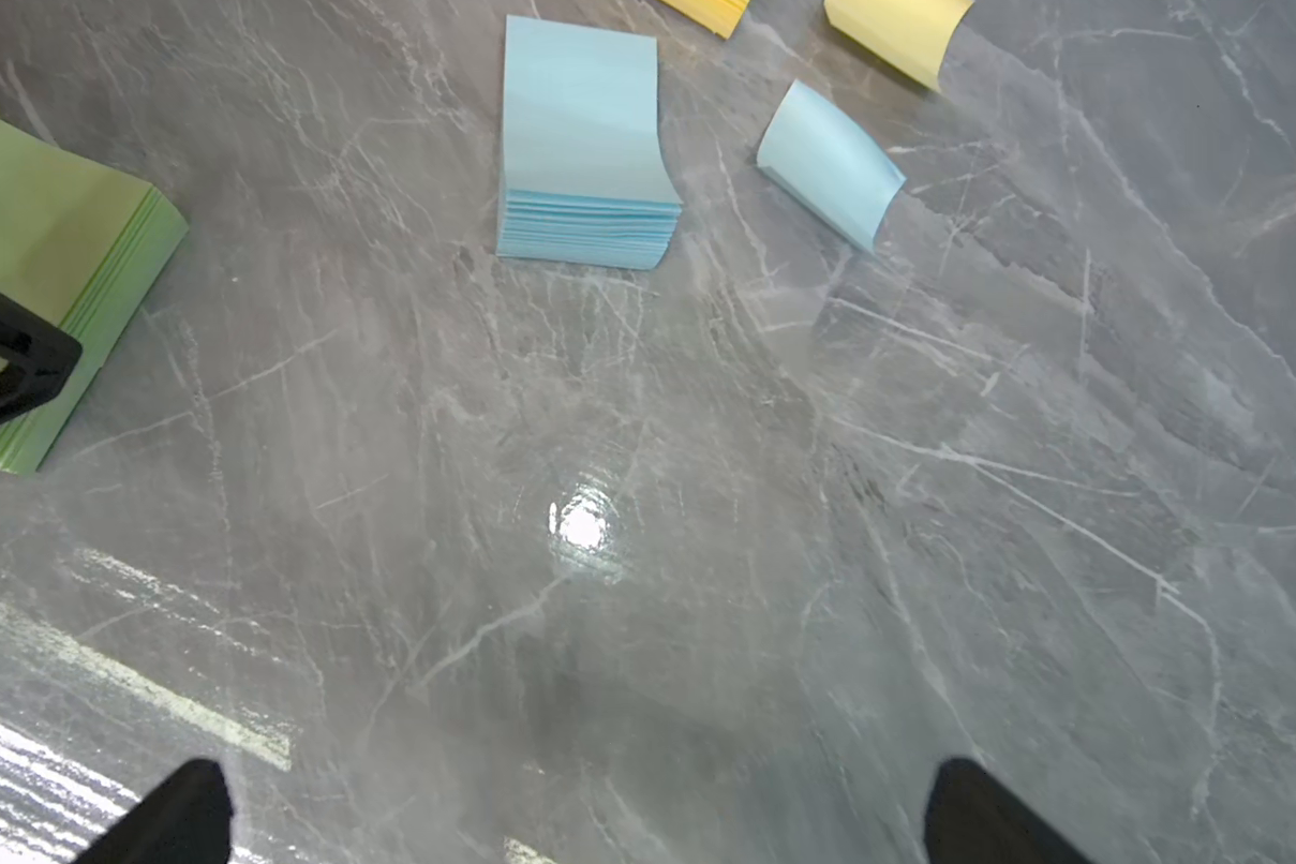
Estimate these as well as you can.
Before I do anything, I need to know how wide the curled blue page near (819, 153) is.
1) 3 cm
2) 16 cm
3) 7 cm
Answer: 1
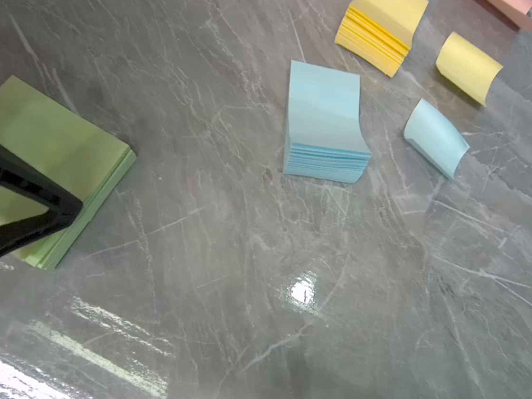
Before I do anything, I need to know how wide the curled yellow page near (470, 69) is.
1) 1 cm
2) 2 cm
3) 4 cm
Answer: 3
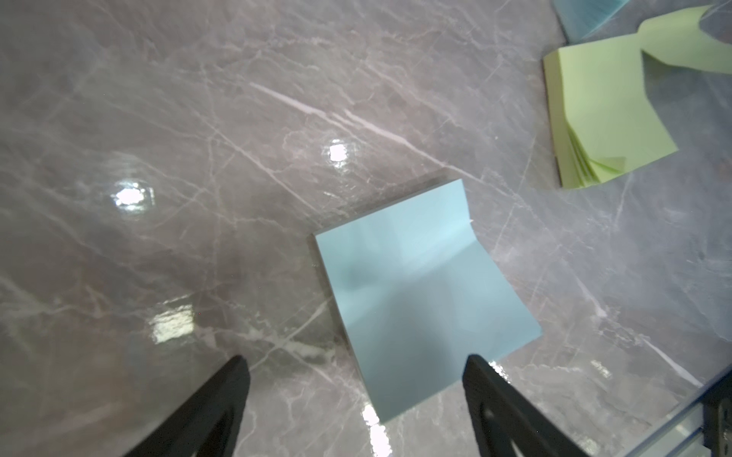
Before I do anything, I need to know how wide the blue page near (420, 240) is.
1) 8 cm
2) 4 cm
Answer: 1
